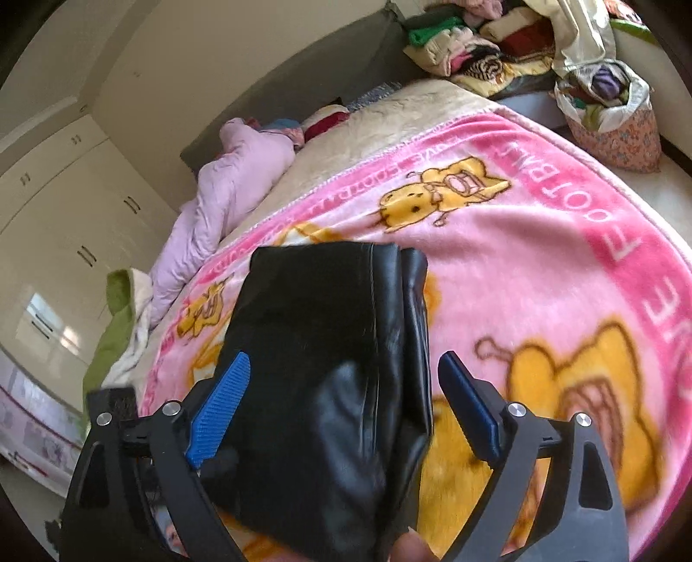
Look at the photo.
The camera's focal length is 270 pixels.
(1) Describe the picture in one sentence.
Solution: A gripper is held over a black, shiny leather-like item lying on a bed with a pink cartoon-patterned blanket, in a bedroom with cupboards and heaps of fabric.
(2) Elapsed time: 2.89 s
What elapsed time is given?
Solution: The elapsed time given is 2.89 s.
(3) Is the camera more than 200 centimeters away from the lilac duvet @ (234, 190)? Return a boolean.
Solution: False
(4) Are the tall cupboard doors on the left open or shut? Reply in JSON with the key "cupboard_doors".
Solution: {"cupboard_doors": "shut"}
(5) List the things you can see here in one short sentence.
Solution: I can see a bed with a pink patterned blanket, a black leather-like item, a lilac duvet, piles of cloth, a stuffed bag, pale cupboards and a gripper.
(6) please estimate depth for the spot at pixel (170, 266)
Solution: Approx. 88.3 centimeters
